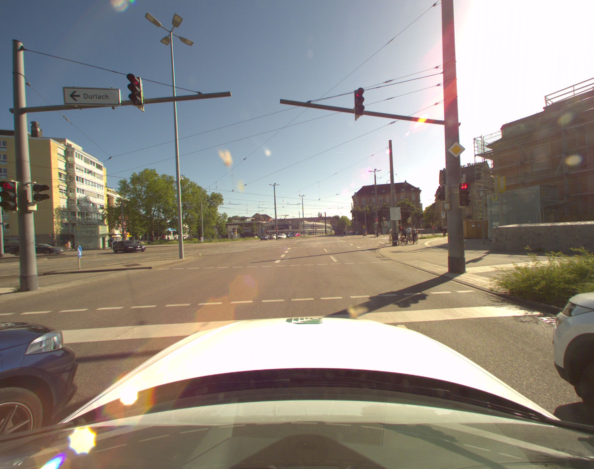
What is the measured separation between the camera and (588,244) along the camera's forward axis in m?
9.83

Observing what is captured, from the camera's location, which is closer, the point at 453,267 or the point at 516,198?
the point at 453,267

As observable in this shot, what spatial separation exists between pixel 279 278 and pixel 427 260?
775 cm

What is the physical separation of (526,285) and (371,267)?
5.61 metres

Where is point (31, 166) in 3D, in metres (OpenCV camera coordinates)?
(-8.04, -1.95, 6.62)

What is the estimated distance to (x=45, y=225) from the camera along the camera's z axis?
45647 mm

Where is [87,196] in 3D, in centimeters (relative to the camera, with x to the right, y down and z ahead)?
(-5273, -895, 5477)

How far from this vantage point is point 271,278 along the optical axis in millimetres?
7714

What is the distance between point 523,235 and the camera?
11.9 meters

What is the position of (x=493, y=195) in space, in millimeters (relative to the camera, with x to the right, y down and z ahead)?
(16867, -3241, 19536)

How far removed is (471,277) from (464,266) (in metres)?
2.20

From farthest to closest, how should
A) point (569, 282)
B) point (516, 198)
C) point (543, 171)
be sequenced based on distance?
point (543, 171), point (516, 198), point (569, 282)

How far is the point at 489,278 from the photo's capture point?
662 cm

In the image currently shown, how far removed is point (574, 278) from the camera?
14.6 ft

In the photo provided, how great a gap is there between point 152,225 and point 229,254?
178 feet

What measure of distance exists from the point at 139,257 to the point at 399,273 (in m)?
18.7

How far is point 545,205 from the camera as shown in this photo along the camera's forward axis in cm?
1670

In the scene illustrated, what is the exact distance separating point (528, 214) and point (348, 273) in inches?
737

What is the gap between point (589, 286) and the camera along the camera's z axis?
178 inches

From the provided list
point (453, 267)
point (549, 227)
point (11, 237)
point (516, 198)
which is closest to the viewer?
point (453, 267)

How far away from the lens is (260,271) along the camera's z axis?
939 centimetres

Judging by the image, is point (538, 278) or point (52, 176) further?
point (52, 176)

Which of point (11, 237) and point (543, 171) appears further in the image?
point (11, 237)
